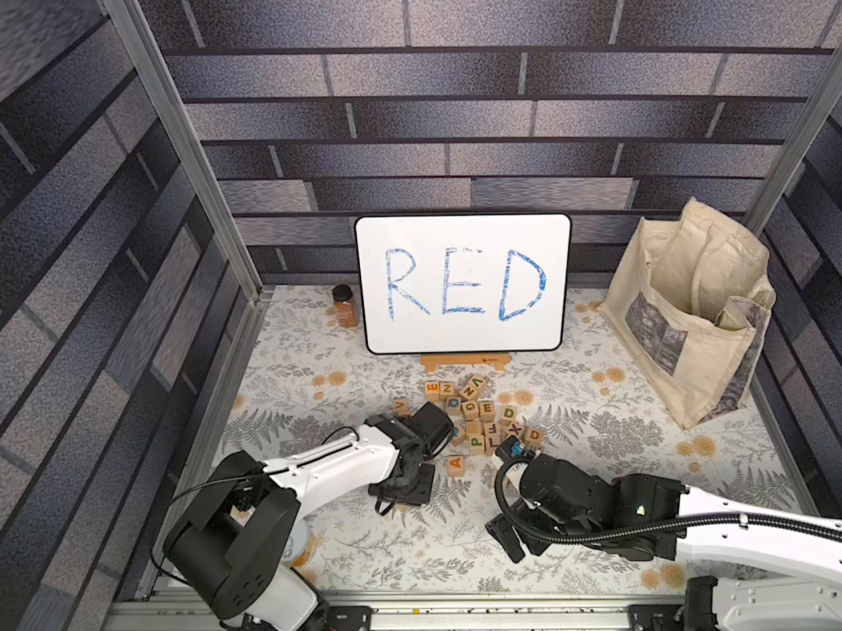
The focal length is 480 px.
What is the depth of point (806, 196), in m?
0.95
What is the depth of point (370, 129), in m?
0.96
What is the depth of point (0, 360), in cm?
57.9
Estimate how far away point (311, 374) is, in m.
1.07
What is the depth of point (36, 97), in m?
0.63
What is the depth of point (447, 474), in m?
0.92
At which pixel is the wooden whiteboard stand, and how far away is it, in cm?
(430, 360), 104.3 cm
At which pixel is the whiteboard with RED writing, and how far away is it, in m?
(430, 283), 0.979 m
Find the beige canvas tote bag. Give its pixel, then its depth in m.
(689, 296), 1.055 m
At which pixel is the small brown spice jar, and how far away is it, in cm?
(345, 307), 110.3 cm
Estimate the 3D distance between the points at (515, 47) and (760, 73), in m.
0.45
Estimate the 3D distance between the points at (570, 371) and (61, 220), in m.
0.92
